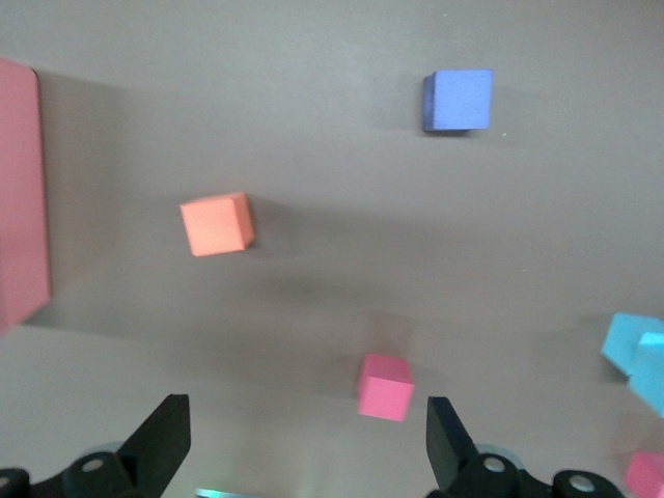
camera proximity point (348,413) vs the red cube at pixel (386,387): the red cube at pixel (386,387)
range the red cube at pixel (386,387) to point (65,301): 0.456 m
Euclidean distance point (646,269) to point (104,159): 0.718 m
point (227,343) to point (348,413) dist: 0.207 m
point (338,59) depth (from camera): 0.463 m
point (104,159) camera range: 0.500 m
